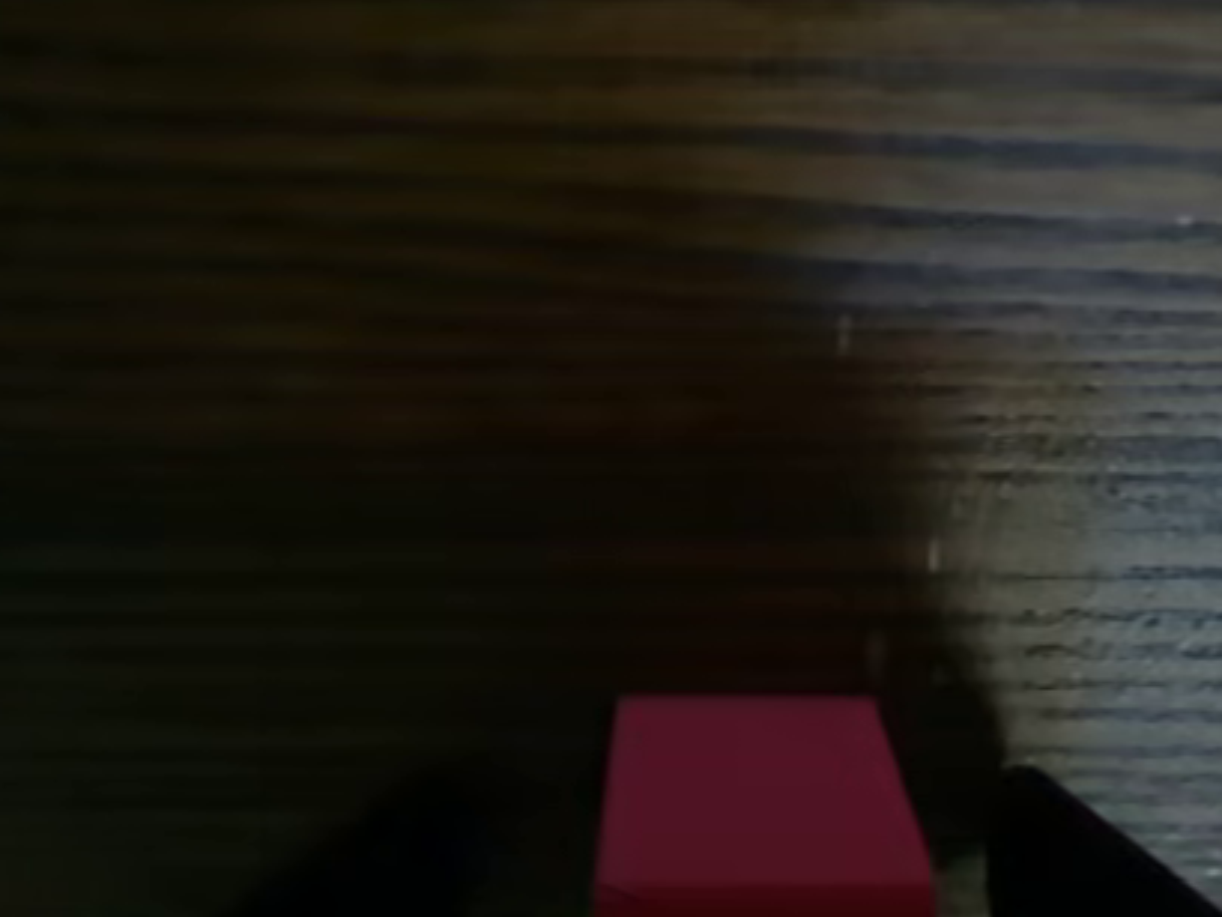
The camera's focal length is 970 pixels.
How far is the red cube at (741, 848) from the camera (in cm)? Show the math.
Physical span ~ 2.5 cm
Edge pixels: (602, 848), (924, 848)
Span in pixels = 924 - 602 = 322 px
Distance = focal length * physical span / span in pixels = 970 * 2.5 / 322 = 7.5 cm
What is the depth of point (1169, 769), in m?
0.100
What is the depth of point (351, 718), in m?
0.096
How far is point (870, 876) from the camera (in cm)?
7.2
